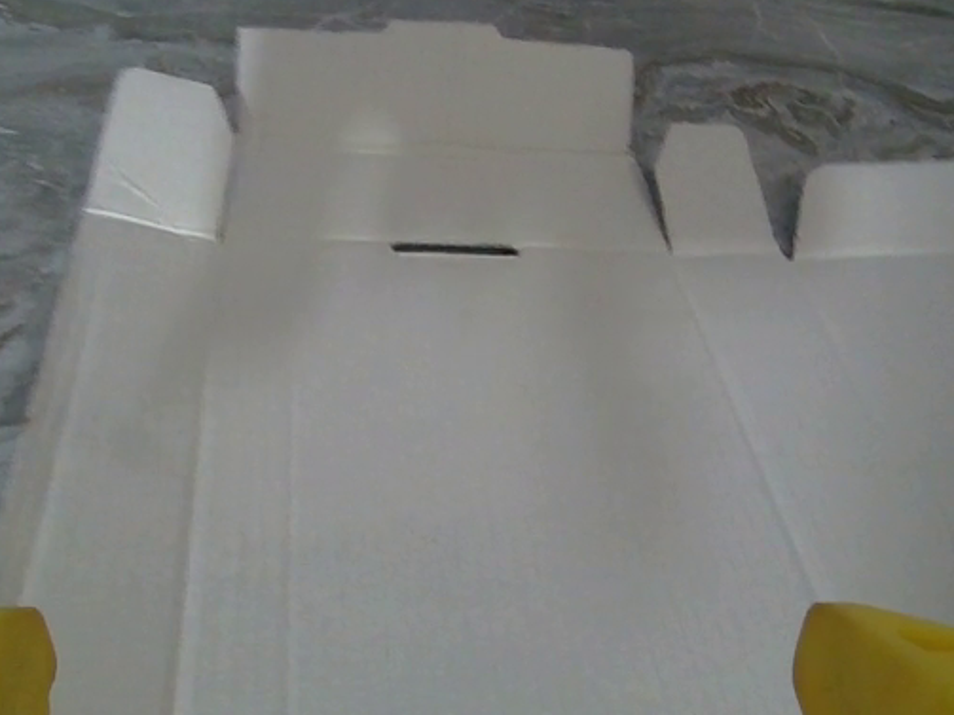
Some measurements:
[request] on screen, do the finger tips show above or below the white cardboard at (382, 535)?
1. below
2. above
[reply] 1
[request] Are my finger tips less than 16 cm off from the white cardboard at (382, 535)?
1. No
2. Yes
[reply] 2
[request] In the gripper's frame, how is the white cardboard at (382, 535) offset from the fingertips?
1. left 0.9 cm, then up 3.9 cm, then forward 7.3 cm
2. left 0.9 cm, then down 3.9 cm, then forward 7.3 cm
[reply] 2
